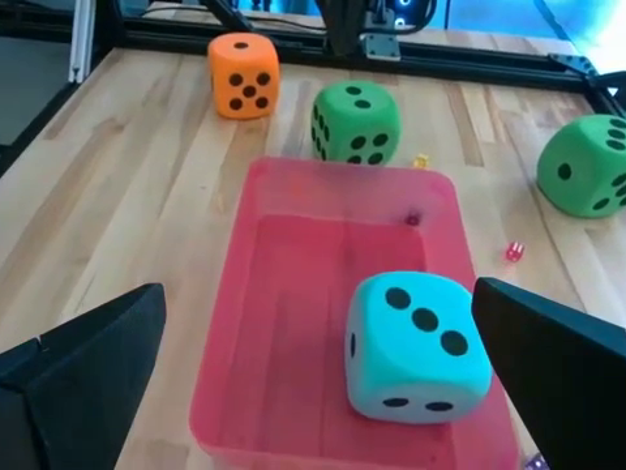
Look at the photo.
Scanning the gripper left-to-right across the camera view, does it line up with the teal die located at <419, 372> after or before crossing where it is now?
After.
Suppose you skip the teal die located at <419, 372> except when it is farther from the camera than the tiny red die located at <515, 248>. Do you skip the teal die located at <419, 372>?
Yes.
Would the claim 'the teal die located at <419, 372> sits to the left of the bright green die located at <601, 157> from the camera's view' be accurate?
Yes.
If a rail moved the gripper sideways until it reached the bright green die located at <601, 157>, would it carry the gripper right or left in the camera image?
Right.
